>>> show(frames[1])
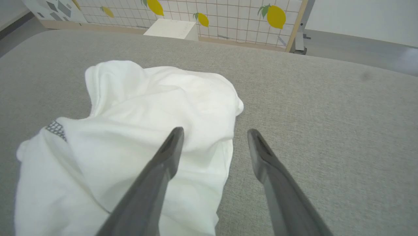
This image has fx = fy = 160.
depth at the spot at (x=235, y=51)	0.315 m
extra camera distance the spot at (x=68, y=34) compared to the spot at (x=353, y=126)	0.209 m
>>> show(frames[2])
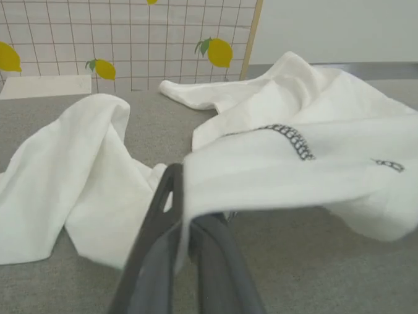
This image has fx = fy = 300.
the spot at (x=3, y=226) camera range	0.193 m
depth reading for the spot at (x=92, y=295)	0.175 m
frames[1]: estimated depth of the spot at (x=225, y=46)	0.331 m
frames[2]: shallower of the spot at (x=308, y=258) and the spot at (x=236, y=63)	the spot at (x=308, y=258)
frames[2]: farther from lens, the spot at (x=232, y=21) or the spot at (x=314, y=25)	the spot at (x=314, y=25)
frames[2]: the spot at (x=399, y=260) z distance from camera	0.231 m
